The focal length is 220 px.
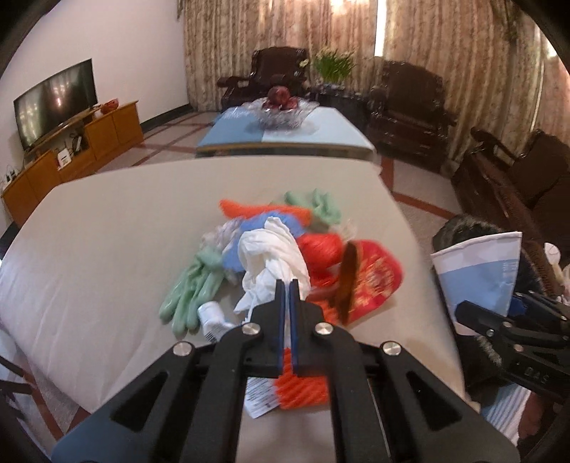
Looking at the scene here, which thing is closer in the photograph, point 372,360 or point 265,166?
point 372,360

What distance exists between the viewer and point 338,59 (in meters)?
1.570

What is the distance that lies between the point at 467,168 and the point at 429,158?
0.436 metres

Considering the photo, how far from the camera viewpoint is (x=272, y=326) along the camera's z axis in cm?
8.5

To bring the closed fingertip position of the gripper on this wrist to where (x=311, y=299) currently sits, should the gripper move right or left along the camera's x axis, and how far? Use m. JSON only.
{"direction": "right", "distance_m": 0.027}

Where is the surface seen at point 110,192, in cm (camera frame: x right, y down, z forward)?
(-47.9, -11.4, 44.5)

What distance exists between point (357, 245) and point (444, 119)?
2015mm

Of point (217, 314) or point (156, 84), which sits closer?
point (217, 314)

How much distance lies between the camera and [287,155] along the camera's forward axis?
2.142 feet

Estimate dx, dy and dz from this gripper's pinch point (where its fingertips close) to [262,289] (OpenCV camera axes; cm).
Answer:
(-1.5, -0.1, 0.0)

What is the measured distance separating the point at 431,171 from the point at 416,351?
2.054 meters

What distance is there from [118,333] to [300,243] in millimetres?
268

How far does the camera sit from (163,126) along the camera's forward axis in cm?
266.4

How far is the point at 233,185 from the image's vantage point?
44.1 centimetres

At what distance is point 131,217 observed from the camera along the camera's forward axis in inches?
14.48

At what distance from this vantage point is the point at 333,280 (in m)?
0.232

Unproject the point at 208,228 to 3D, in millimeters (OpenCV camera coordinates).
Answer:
(-130, -10, 348)

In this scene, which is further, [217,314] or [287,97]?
[287,97]

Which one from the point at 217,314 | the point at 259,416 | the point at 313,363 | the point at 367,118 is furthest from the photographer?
the point at 367,118

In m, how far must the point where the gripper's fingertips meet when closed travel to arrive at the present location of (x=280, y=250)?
0.028

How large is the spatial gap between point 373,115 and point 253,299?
80.16 inches

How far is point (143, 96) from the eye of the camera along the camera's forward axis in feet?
7.415

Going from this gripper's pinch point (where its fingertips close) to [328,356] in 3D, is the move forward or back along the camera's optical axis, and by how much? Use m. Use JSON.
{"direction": "back", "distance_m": 0.063}

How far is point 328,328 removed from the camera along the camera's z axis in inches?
3.07

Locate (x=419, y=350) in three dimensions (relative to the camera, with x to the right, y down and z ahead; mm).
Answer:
(160, 140, 201)

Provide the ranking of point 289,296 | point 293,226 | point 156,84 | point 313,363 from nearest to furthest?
1. point 313,363
2. point 289,296
3. point 293,226
4. point 156,84

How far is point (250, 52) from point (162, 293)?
10.880ft
